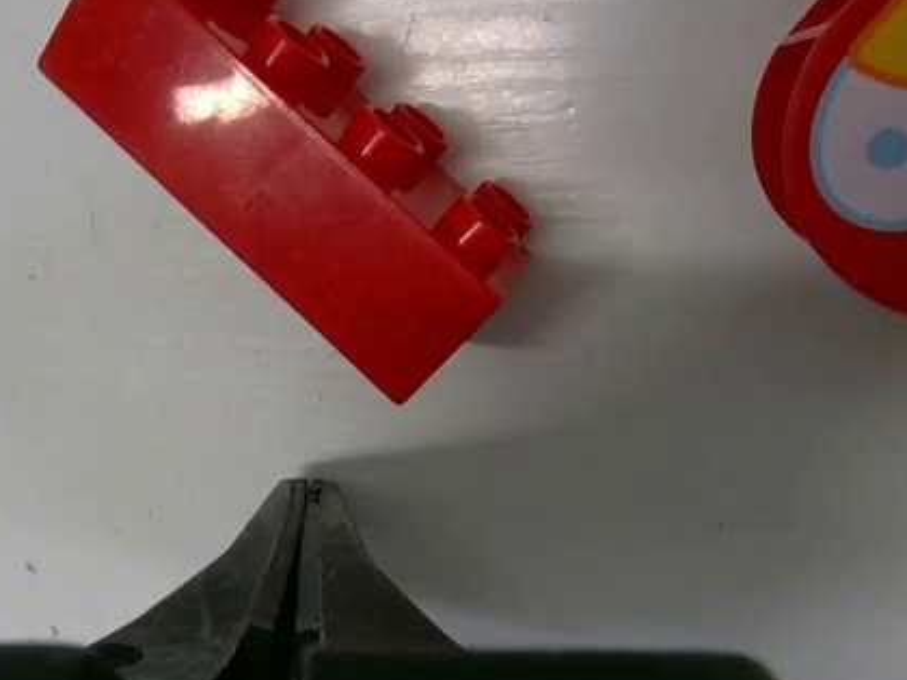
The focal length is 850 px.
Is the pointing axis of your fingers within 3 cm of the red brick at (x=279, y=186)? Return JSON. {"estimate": false}
